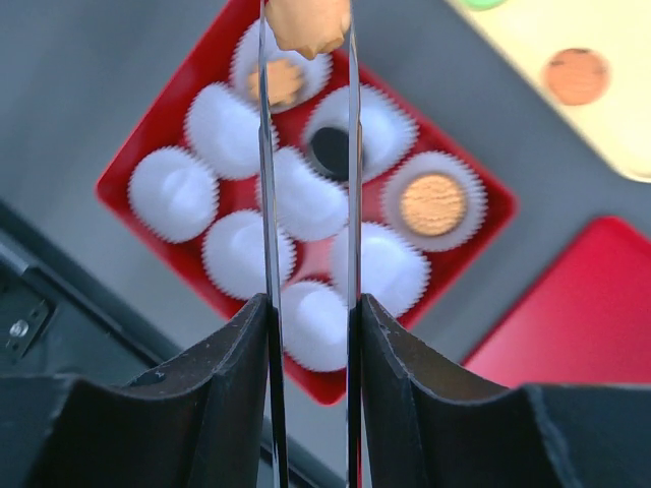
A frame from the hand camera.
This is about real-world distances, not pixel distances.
1. Find the distance between the spot at <233, 136> and the spot at <429, 382>. Roughly is fine.
298 mm.
2. Range to the spot at <286, 163>? Roughly is fine.
312 mm.
3. For this image, determine the depth of the spot at <429, 382>. Roughly is fine.
72 mm.
4. Compute the norm of the vector from the spot at <286, 163> to the spot at <473, 79>. Roughly is fine.
161 mm.
5. The spot at <375, 288> is less than 800 mm from camera, true?
Yes.
6. So how far is the spot at <417, 166> from the spot at <208, 233>? Roughly is fine.
176 mm.
